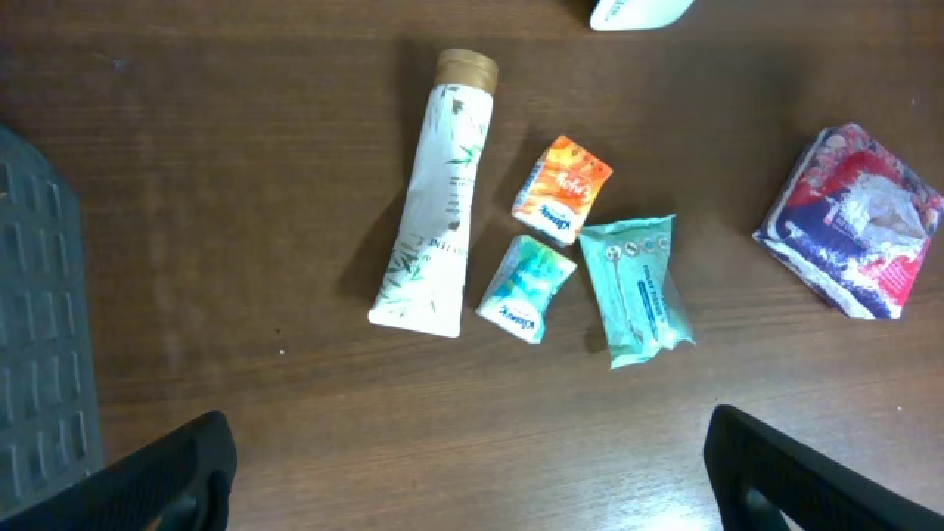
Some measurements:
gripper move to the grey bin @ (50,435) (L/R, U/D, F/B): 0.233 m to the left, 0.127 m down, 0.123 m forward
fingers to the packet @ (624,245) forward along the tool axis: 0.284 m
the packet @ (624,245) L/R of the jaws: Right
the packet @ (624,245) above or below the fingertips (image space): Above
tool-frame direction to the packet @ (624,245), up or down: Down
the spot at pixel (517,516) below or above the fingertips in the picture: Below
